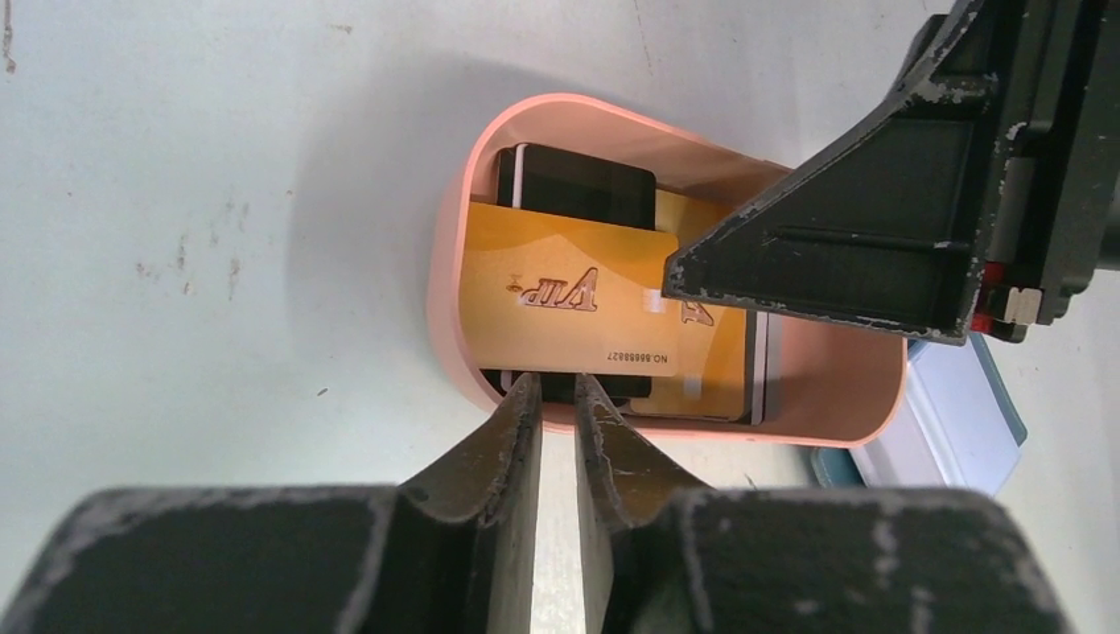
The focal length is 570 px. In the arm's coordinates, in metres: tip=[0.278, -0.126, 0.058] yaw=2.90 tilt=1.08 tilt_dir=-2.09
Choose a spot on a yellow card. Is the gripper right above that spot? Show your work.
Yellow card: pixel (565, 311)
Going straight down, the gripper lands at: (490, 388)
Error right in the image ≈ 0.021 m
Error up in the image ≈ 0.026 m
Image right, in the arm's axes = (cos(yaw), sin(yaw)) = (cos(2.90), sin(2.90)) = (-0.971, 0.239)
Image up, in the arm's axes = (-sin(yaw), cos(yaw)) = (-0.239, -0.971)
Move = error right * image right + error up * image up = 0.021 * (-0.971, 0.239) + 0.026 * (-0.239, -0.971) = (-0.027, -0.020) m
New position = tip + move = (0.278, -0.126) + (-0.027, -0.020) = (0.251, -0.146) m
Length of the move = sqrt((-0.027)^2 + (-0.020)^2) = 0.034 m
Lined up (within 0.02 m)? 0.034 >= 0.02, so no
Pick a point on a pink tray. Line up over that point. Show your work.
Pink tray: pixel (841, 362)
Going straight down, the gripper lands at: (490, 388)
Error right in the image ≈ 0.139 m
Error up in the image ≈ 0.009 m
Image right, in the arm's axes = (cos(yaw), sin(yaw)) = (cos(2.90), sin(2.90)) = (-0.971, 0.239)
Image up, in the arm's axes = (-sin(yaw), cos(yaw)) = (-0.239, -0.971)
Move = error right * image right + error up * image up = 0.139 * (-0.971, 0.239) + 0.009 * (-0.239, -0.971) = (-0.137, 0.024) m
New position = tip + move = (0.278, -0.126) + (-0.137, 0.024) = (0.141, -0.102) m
Length of the move = sqrt((-0.137)^2 + 0.024^2) = 0.139 m
Lined up before moving (within 0.02 m)? 0.139 >= 0.02, so no
